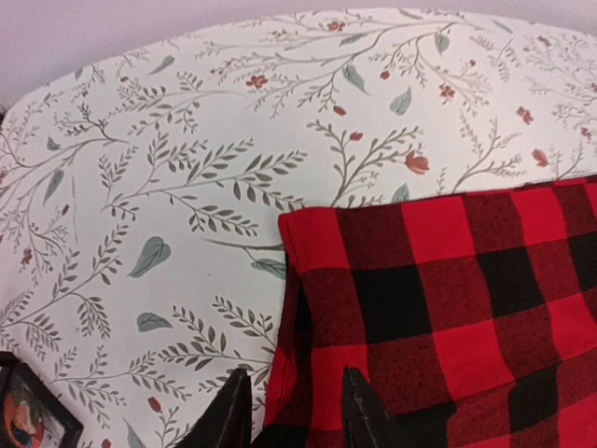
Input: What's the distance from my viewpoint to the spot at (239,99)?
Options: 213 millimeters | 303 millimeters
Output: 213 millimeters
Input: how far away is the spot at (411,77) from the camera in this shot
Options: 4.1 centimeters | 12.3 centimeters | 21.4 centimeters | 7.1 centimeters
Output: 21.4 centimeters
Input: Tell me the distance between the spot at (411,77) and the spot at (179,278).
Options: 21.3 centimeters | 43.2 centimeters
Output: 21.3 centimeters
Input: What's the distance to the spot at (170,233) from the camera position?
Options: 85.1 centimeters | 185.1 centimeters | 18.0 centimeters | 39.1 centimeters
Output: 18.0 centimeters
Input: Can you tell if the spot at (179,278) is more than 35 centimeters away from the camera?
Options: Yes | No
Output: No
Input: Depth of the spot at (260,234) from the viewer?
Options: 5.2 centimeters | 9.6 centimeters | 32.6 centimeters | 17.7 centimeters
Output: 17.7 centimeters
